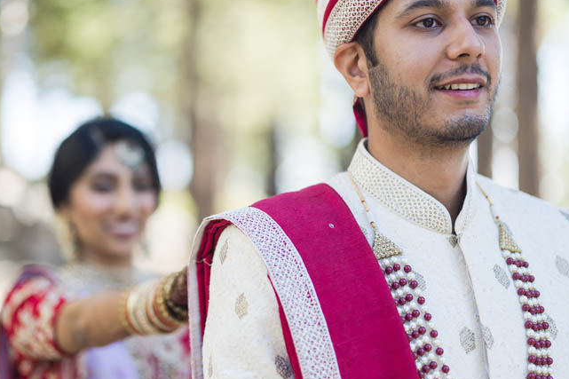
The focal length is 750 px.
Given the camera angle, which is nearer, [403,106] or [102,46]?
[403,106]

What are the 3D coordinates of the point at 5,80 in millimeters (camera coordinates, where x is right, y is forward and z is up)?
(-7363, 19503, 2883)

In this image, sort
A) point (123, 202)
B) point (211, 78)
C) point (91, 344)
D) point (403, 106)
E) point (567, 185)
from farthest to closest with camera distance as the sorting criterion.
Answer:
point (567, 185) > point (211, 78) > point (123, 202) > point (91, 344) > point (403, 106)

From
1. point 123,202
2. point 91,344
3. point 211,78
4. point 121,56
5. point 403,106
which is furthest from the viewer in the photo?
point 121,56

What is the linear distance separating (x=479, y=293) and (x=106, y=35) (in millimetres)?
13893

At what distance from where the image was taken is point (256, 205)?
5.46 feet

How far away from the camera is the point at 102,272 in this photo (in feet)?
9.96

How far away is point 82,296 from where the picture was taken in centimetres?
287

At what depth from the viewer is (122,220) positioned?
3.01m

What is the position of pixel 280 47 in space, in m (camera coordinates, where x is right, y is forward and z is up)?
(-0.07, 13.85, 2.63)

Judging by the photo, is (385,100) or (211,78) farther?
(211,78)

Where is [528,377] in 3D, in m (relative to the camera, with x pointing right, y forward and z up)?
(0.51, 1.62, -0.40)

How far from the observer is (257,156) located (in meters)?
32.6

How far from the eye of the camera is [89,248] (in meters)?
3.09

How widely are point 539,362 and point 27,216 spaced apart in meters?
13.3

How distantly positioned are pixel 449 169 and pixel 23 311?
5.25 feet

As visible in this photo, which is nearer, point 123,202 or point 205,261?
point 205,261

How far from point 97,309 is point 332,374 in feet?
3.35

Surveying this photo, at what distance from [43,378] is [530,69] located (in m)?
3.35

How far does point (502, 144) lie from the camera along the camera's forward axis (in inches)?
487

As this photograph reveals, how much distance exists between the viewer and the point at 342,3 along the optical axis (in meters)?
1.70

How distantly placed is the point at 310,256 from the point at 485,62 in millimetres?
566

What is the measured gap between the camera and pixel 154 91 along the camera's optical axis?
23.3 meters
